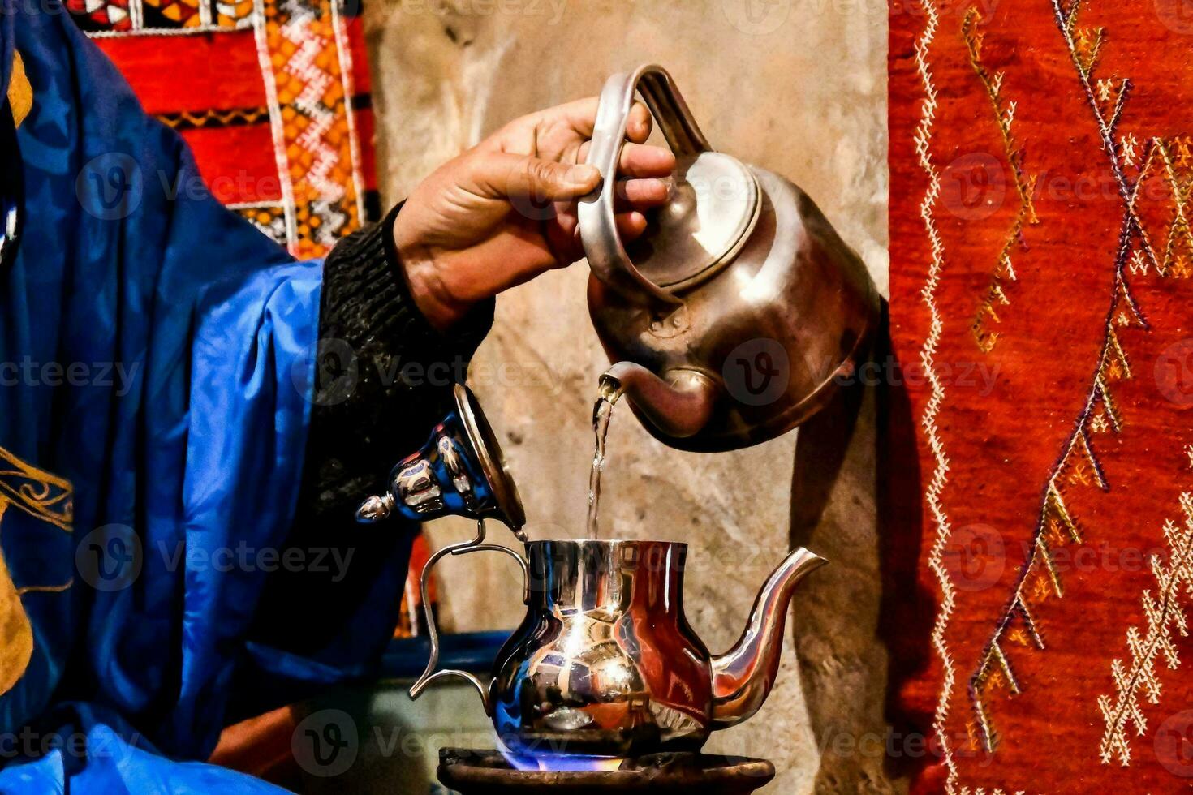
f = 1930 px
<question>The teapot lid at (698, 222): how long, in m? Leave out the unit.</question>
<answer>0.10</answer>
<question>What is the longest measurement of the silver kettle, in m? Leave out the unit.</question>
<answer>0.25</answer>
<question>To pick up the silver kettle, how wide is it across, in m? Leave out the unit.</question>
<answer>0.17</answer>
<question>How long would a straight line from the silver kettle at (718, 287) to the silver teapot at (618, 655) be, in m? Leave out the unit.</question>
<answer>0.26</answer>
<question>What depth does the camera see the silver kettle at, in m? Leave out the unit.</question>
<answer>1.23</answer>
